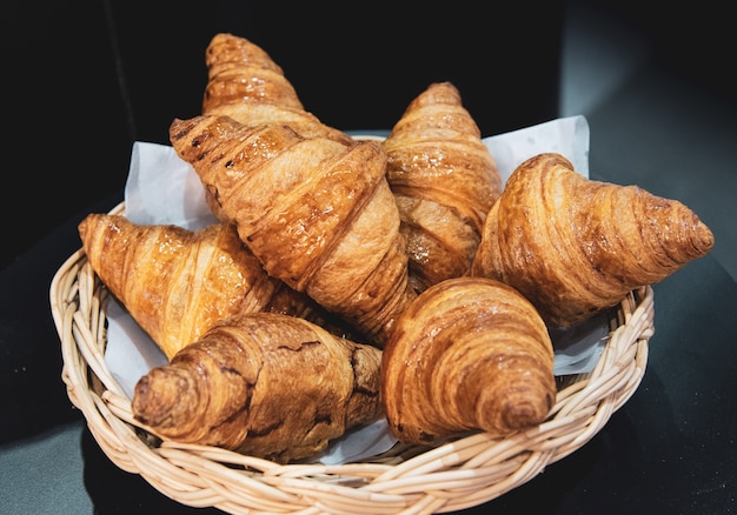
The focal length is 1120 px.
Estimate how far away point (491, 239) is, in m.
0.529
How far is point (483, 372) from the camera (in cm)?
43.6
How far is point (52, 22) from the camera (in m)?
0.730
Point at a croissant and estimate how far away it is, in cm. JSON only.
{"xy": [186, 279], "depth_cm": 52.6}
